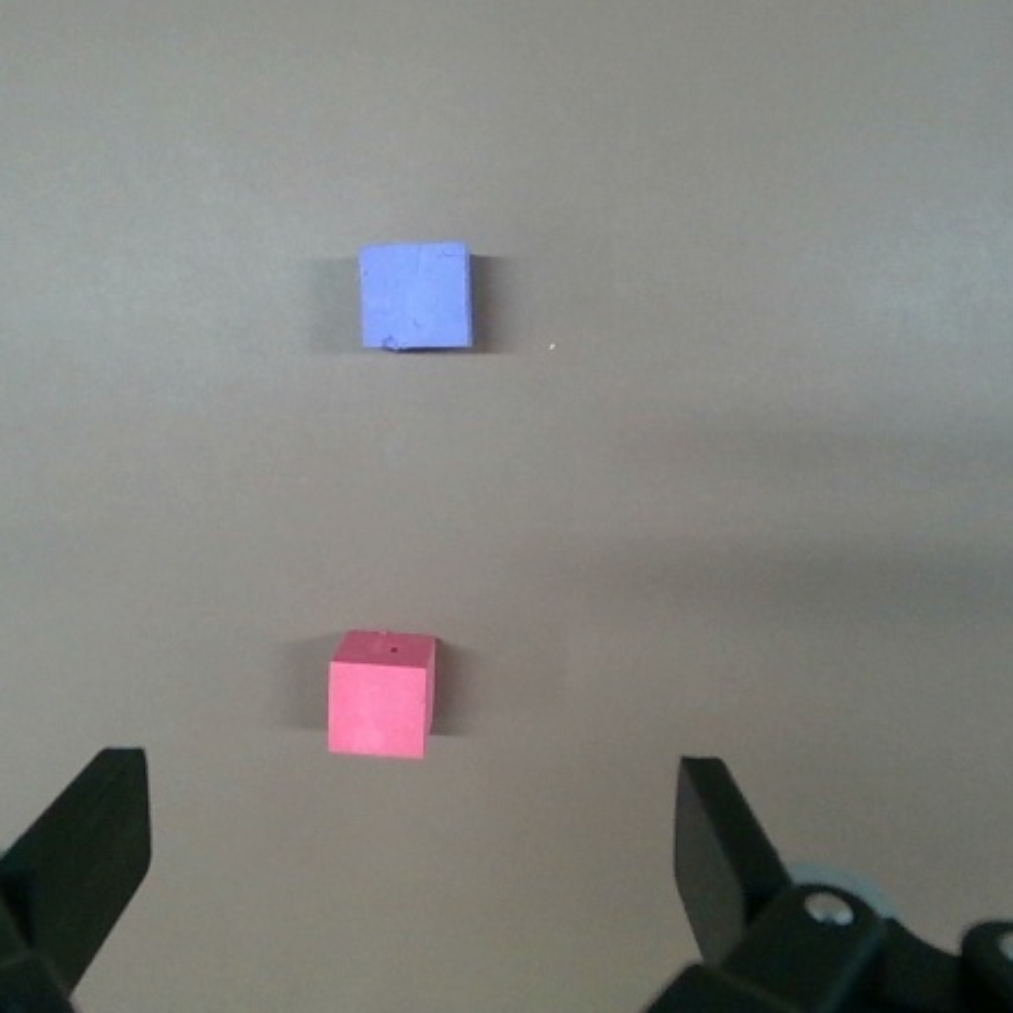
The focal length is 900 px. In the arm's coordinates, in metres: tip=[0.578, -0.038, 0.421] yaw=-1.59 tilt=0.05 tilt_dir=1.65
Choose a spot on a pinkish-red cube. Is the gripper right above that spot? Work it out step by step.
Pinkish-red cube: pixel (382, 671)
Going straight down, the gripper lands at: (488, 502)
Offset right in the picture ≈ -0.064 m
Offset up in the picture ≈ -0.096 m
Picture right, in the arm's axes = (cos(yaw), sin(yaw)) = (cos(-1.59), sin(-1.59)) = (-0.019, -1.000)
Picture up, in the arm's axes = (-sin(yaw), cos(yaw)) = (1.000, -0.019)
Move = offset right × picture right + offset up × picture up = -0.064 × (-0.019, -1.000) + (-0.096) × (1.000, -0.019) = (-0.095, 0.066) m
New position = tip + move = (0.578, -0.038) + (-0.095, 0.066) = (0.483, 0.028) m
Distance to move = √((-0.095)² + 0.066²) = 0.116 m
Lined up (within 0.02 m)? 0.116 ≥ 0.02, so no
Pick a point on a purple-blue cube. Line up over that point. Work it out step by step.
Purple-blue cube: pixel (412, 283)
Going straight down, the gripper lands at: (488, 502)
Offset right in the picture ≈ -0.039 m
Offset up in the picture ≈ 0.135 m
Picture right, in the arm's axes = (cos(yaw), sin(yaw)) = (cos(-1.59), sin(-1.59)) = (-0.019, -1.000)
Picture up, in the arm's axes = (-sin(yaw), cos(yaw)) = (1.000, -0.019)
Move = offset right × picture right + offset up × picture up = -0.039 × (-0.019, -1.000) + 0.135 × (1.000, -0.019) = (0.136, 0.036) m
New position = tip + move = (0.578, -0.038) + (0.136, 0.036) = (0.714, -0.002) m
Distance to move = √(0.136² + 0.036²) = 0.141 m
Already lined up (within 0.02 m)? 0.141 ≥ 0.02, so no
